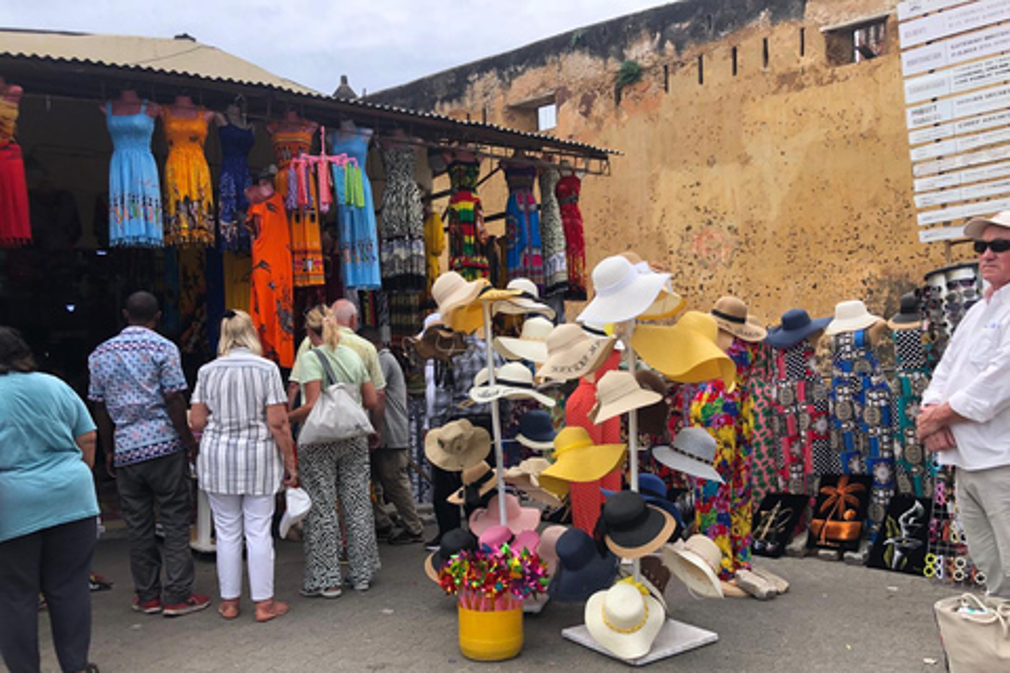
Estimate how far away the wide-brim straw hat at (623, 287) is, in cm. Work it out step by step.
Opposite edges: (622, 254), (594, 327)
Physical size ≈ 33.4 cm
Apparent size = √((622 − 594)² + (327 − 254)²) = 78 px
Focal length ≈ 850 px
Distance = focal length × physical size / apparent size = 850 × 33.4 / 78 = 364.0 cm
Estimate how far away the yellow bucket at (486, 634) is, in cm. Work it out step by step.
Opposite edges: (458, 634), (524, 634)
Physical size ≈ 29.3 cm
Apparent size = 524 − 458 = 66 px
Distance = focal length × physical size / apparent size = 850 × 29.3 / 66 = 377.3 cm
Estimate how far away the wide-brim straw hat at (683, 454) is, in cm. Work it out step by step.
Opposite edges: (652, 455), (724, 480)
Physical size ≈ 34.6 cm
Apparent size = √((724 − 652)² + (480 − 455)²) = 76 px
Distance = focal length × physical size / apparent size = 850 × 34.6 / 76 = 387.0 cm
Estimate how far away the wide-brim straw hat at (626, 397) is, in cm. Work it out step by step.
Opposite edges: (591, 418), (660, 393)
Physical size ≈ 31.5 cm
Apparent size = √((660 − 591)² + (418 − 393)²) = 73 px
Distance = focal length × physical size / apparent size = 850 × 31.5 / 73 = 366.8 cm
